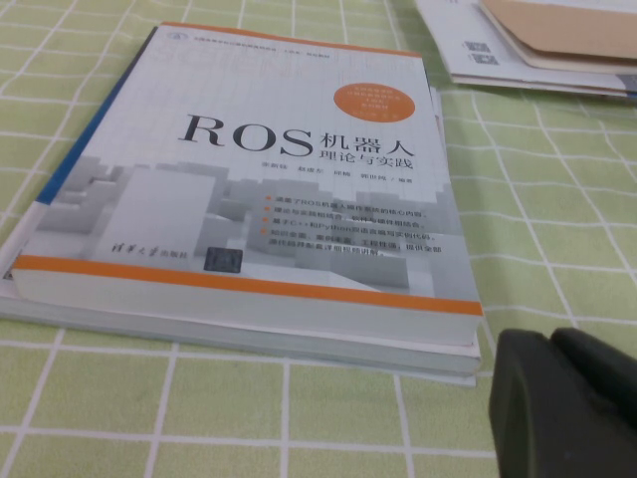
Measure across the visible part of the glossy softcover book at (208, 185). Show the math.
Physical span ≈ 19.7 cm
Opposite edges: (62, 164), (459, 222)
Span in pixels = √((459 - 62)² + (222 - 164)²) = 401 px
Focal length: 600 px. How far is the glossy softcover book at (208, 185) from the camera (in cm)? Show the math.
Depth = focal length × physical span / span in pixels = 600 × 19.7 / 401 = 29.5 cm
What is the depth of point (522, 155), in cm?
39.1
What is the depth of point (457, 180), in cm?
36.4
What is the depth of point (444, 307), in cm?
24.0
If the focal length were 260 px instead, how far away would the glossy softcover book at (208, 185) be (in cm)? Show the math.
Depth = focal length × physical span / span in pixels = 260 × 19.7 / 401 = 12.8 cm
